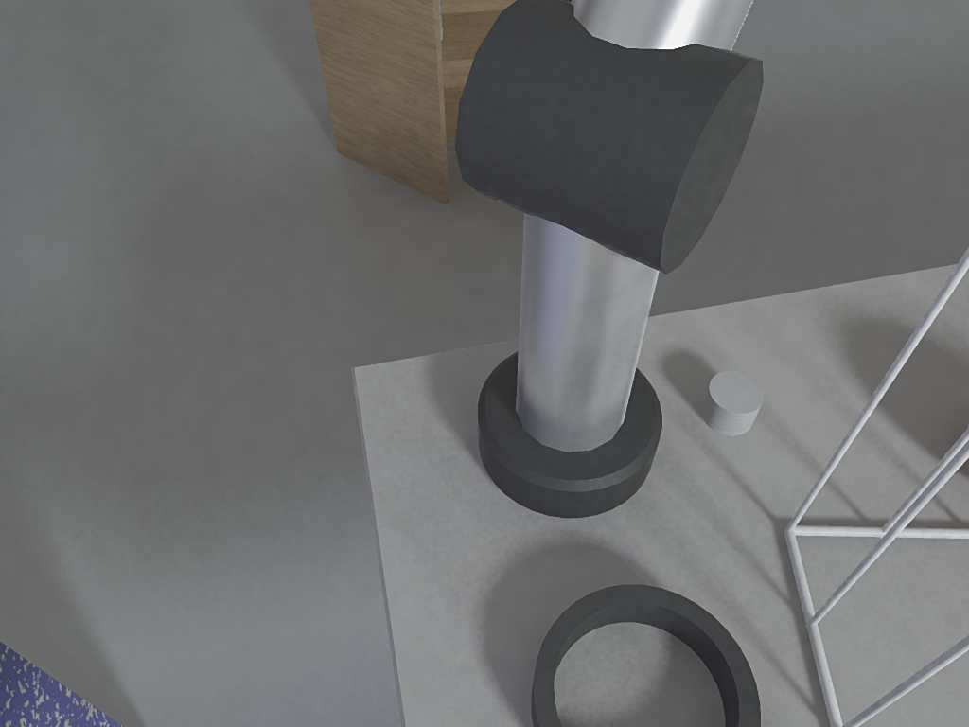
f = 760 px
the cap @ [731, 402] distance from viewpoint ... 16.2 inches.
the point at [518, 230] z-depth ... 62.1 inches.
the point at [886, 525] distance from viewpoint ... 14.9 inches.
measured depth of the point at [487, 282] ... 58.4 inches.
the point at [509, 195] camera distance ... 10.5 inches.
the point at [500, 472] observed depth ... 15.2 inches.
